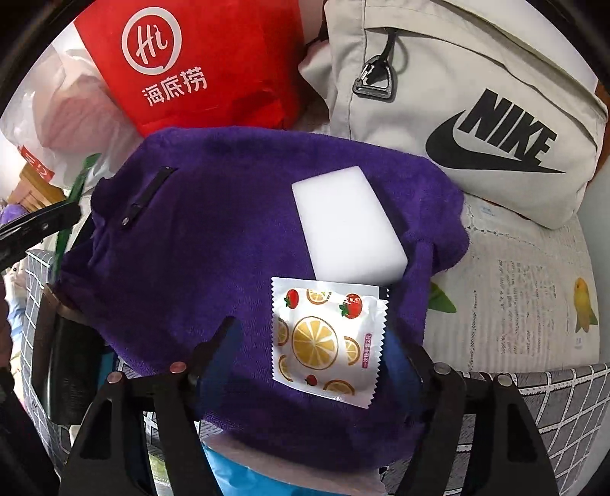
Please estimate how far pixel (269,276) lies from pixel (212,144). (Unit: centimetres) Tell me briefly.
Roughly 15.5 cm in a straight line.

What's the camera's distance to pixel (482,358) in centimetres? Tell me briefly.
About 12.2 cm from the camera.

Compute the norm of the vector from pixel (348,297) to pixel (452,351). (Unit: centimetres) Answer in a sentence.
They're about 9.1 cm apart.

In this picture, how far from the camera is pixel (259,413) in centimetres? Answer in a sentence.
I'd estimate 10.9 cm.

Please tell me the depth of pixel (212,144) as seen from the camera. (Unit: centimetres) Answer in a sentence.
I'd estimate 20.5 cm.

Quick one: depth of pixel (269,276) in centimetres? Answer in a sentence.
Pixel (269,276) sits about 16.0 cm away.

